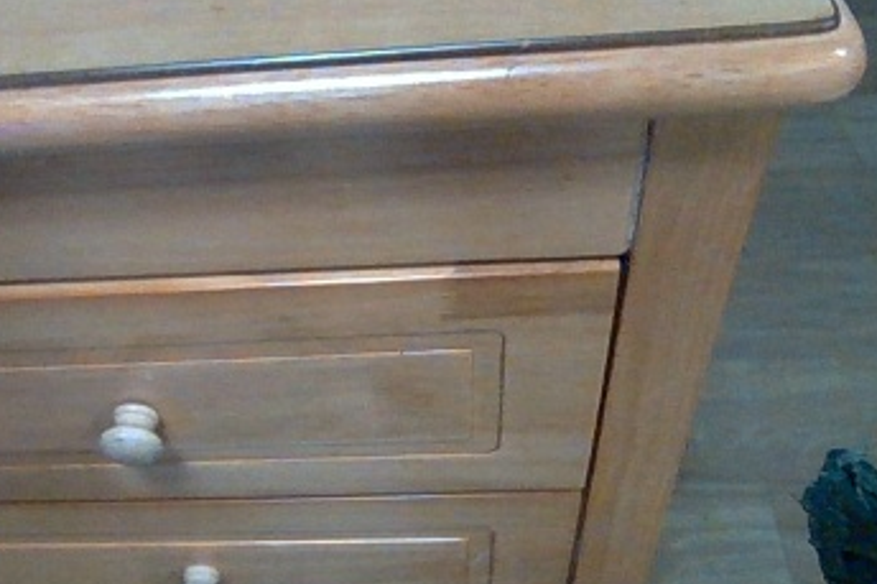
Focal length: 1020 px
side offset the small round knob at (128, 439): 7.2 centimetres left.
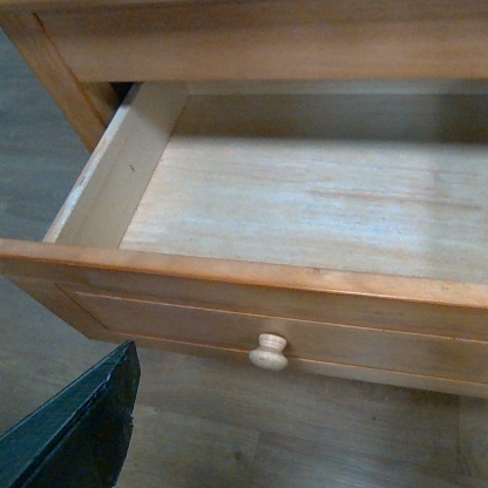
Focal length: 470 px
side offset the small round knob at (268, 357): 1.8 centimetres left.
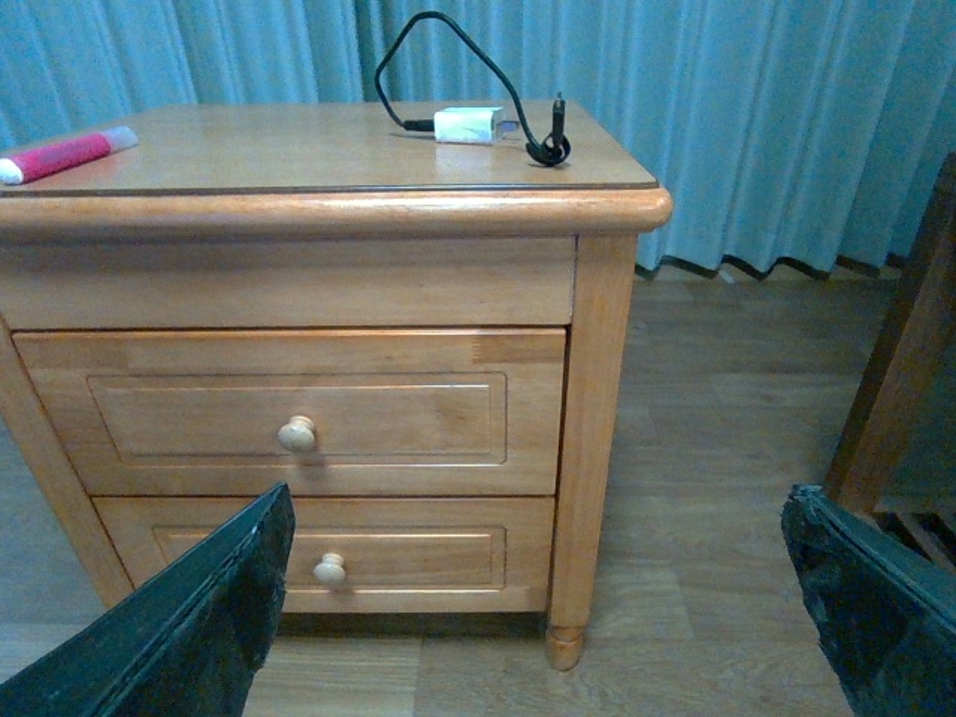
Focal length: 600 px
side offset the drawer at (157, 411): 23.9 centimetres left.
